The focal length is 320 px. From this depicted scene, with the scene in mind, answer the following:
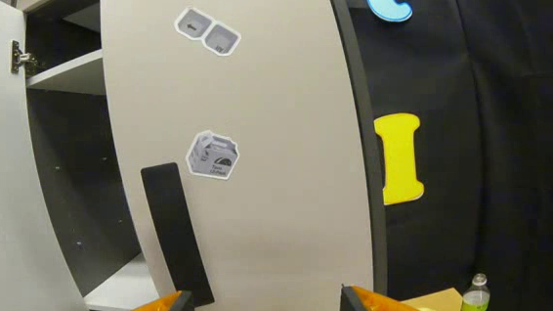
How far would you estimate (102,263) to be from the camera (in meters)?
0.524

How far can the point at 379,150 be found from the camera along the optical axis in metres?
0.996

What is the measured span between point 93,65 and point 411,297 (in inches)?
52.09

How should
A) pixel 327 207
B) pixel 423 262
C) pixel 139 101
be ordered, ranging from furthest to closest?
pixel 423 262 → pixel 327 207 → pixel 139 101

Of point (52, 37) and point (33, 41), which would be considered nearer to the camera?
point (33, 41)

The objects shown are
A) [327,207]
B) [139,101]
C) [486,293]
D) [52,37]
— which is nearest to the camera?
[139,101]

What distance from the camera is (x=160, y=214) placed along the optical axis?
0.968ft

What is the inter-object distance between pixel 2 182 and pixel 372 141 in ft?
1.644

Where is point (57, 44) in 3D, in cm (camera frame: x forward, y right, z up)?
(45.6, -41.6, 24.4)

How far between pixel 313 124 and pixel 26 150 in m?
0.429

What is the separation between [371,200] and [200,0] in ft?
1.076

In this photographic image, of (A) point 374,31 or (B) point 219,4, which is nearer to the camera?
(B) point 219,4

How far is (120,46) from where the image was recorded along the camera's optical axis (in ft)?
0.961

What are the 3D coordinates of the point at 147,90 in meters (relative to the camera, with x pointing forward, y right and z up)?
(0.303, -0.135, 0.078)

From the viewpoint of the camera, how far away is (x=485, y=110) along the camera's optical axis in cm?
94.7

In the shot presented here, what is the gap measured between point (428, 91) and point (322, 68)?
2.658 ft

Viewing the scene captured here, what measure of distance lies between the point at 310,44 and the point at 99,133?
0.522 metres

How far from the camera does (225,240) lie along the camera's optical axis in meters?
0.330

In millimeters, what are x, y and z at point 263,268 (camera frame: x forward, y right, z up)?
(339, -14, -147)

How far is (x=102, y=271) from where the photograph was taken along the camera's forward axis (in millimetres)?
517

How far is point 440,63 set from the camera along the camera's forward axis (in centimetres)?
96.5

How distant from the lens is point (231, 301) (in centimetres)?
33.4
